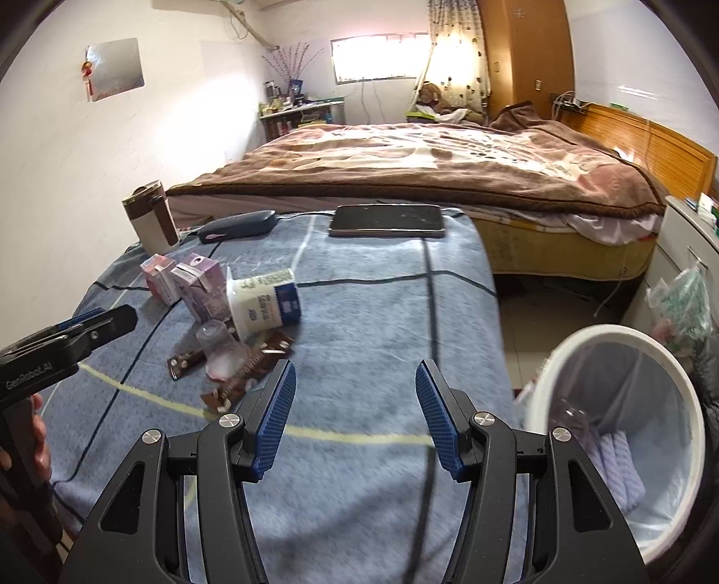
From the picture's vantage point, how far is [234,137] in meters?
1.844

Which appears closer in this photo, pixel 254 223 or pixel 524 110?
pixel 254 223

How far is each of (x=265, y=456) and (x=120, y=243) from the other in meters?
1.590

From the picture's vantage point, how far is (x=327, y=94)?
87.92 inches

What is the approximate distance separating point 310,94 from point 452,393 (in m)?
3.044

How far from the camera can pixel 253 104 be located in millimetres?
1957

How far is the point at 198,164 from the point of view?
1.545 meters

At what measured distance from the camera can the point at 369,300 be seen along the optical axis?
0.865 feet

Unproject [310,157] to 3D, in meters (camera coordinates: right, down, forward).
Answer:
(-0.168, -0.563, 1.004)

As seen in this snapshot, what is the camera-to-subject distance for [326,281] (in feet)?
0.967

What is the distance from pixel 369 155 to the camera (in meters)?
0.945

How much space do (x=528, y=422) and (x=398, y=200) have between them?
60.5cm

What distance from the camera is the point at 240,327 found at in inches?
8.67

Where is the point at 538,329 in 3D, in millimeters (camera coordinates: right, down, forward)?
(626, 106, 780)

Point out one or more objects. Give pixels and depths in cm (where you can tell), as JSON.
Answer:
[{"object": "white tub", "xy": [263, 306], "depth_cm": 22.6}, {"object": "white bin", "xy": [629, 431]}]

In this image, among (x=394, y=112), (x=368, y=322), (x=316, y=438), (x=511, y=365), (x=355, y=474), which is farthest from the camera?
(x=394, y=112)

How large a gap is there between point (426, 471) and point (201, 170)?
6.821 ft

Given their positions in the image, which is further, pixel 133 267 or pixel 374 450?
pixel 133 267
